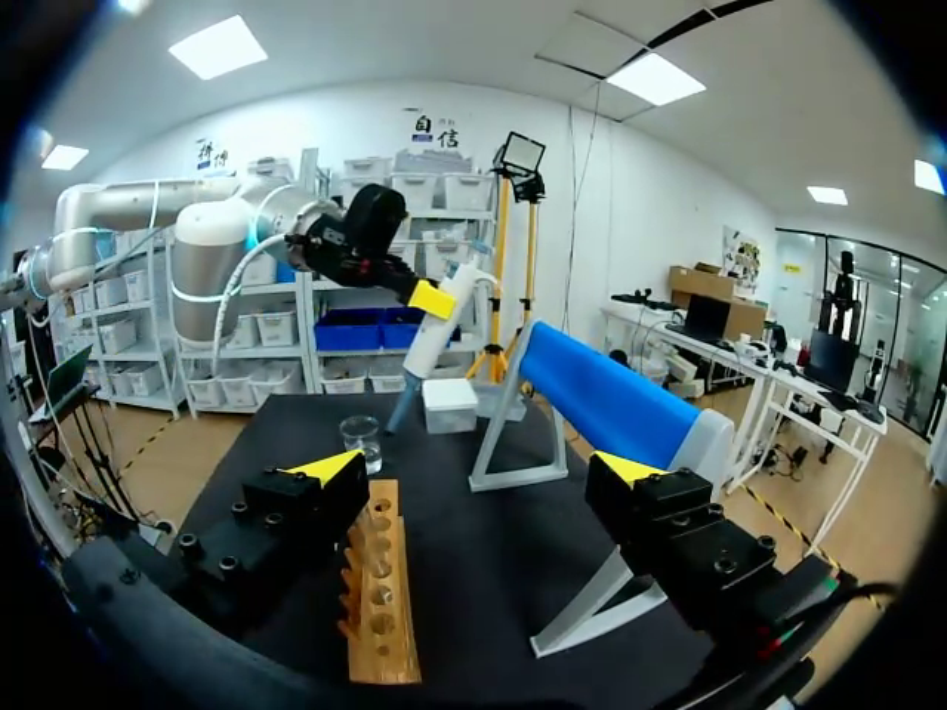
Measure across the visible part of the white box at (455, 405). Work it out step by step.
Physical span ≈ 10.5 cm
Opposite edges: (424, 407), (477, 404)
Apparent span = √((477 − 424)² + (407 − 404)²) = 53 px
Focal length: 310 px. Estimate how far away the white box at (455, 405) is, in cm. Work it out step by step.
Distance from the camera = focal length × physical span ÷ apparent span = 310 × 10.5 ÷ 53 = 61.4 cm
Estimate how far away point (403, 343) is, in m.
1.835
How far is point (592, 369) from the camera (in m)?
0.260
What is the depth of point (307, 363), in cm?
178.4
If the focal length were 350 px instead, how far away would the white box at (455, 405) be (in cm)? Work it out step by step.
Distance from the camera = focal length × physical span ÷ apparent span = 350 × 10.5 ÷ 53 = 69.3 cm
